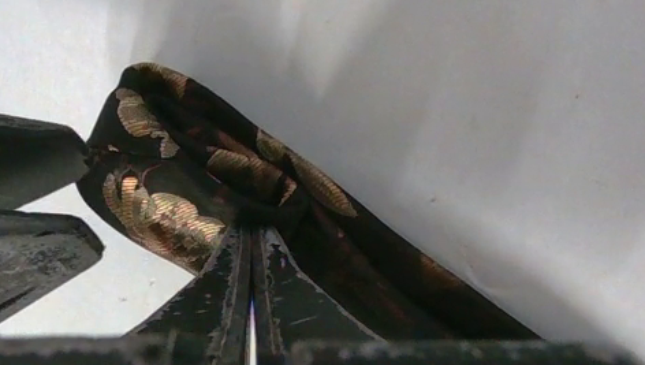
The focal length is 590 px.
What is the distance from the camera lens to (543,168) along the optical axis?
0.121m

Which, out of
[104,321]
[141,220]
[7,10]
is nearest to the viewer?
[141,220]

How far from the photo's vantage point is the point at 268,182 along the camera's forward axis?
145 millimetres

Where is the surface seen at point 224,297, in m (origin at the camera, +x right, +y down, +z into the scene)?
(-0.016, 0.019, 0.095)

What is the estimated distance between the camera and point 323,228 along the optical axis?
142 mm

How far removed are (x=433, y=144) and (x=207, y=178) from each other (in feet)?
0.173

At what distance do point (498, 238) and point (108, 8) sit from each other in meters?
0.120

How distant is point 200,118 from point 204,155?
0.013m

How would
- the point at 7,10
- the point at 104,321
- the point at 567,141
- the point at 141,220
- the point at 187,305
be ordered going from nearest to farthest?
the point at 187,305, the point at 567,141, the point at 141,220, the point at 7,10, the point at 104,321

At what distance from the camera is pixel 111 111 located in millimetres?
144

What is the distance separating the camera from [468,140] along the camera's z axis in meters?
0.127

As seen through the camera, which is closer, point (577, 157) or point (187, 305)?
point (187, 305)

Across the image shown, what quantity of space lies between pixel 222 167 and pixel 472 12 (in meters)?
0.066

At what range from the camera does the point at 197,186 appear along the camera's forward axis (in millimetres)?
137

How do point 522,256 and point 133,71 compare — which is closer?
point 522,256

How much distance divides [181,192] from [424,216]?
5.6cm

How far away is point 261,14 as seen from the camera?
0.459 ft

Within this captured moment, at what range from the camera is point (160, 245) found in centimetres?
14.1

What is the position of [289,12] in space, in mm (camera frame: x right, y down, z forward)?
(-8, -40, 137)

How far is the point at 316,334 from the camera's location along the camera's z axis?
8.1 centimetres

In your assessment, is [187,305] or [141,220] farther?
[141,220]

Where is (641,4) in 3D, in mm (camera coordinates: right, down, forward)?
(54, -30, 106)

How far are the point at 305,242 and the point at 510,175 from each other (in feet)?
0.161
